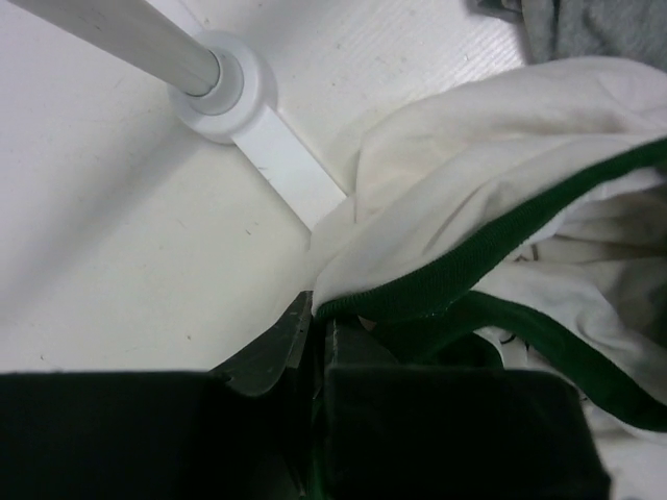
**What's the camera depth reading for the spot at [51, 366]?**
30.8 cm

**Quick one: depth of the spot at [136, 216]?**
27.5 cm

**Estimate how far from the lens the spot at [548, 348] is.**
18.2 cm

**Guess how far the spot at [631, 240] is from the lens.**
19.1 cm

